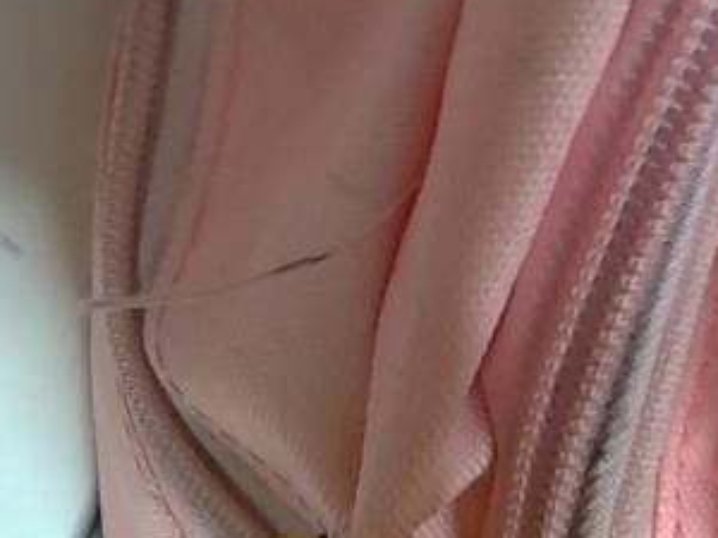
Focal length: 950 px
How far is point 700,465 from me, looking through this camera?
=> I'd say 13.4 cm.
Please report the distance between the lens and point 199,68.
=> I'd estimate 12.6 cm.
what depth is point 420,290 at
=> Around 8.7 cm.
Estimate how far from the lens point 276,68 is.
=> Around 11.9 cm.
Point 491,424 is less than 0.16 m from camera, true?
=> yes
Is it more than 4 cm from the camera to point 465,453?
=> yes
